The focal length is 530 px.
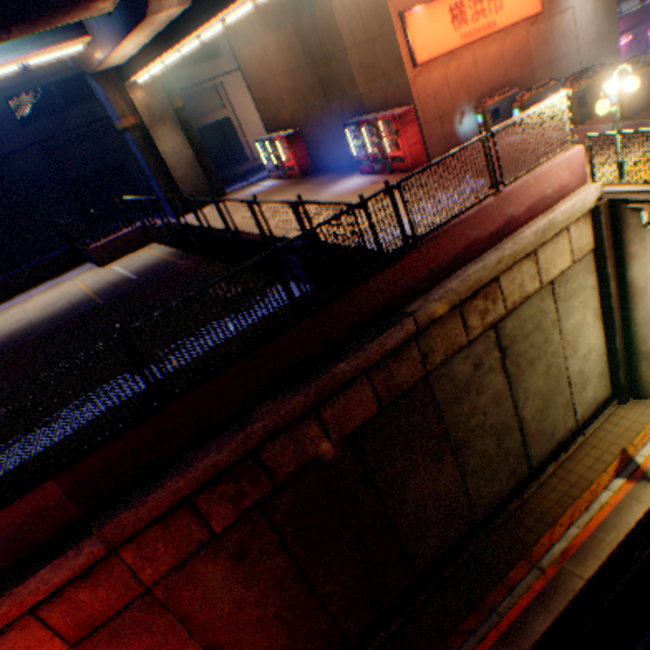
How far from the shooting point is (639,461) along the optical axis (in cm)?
1210

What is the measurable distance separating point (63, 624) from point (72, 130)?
34642 millimetres

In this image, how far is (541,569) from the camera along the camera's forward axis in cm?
1076

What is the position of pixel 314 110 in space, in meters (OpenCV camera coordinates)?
(-0.24, -9.23, 24.29)

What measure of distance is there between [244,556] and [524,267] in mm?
8037

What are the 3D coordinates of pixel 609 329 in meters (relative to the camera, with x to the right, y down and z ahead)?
(7.51, 0.12, 13.11)

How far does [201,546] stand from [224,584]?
97 cm

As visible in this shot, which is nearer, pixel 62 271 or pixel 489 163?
pixel 489 163

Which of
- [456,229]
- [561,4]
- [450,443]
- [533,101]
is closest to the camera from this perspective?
[456,229]

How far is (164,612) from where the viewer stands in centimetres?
852

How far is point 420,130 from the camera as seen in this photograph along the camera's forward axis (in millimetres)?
19200

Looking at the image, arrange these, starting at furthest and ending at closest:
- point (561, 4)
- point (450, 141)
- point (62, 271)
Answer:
point (62, 271) > point (561, 4) > point (450, 141)

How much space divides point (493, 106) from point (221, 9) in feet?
32.1

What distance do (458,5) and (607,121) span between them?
6690 millimetres

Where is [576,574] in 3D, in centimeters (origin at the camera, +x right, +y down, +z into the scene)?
(540, 536, 1034)

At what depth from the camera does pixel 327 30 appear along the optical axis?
68.3 ft

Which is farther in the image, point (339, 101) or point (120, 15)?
point (339, 101)

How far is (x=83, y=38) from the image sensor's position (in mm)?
21901

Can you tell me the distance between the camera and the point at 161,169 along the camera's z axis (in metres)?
28.5

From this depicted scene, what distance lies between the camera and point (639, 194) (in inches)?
431

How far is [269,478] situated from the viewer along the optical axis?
29.5ft

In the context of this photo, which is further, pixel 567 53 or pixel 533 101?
pixel 567 53

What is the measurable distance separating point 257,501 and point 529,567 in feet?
21.2
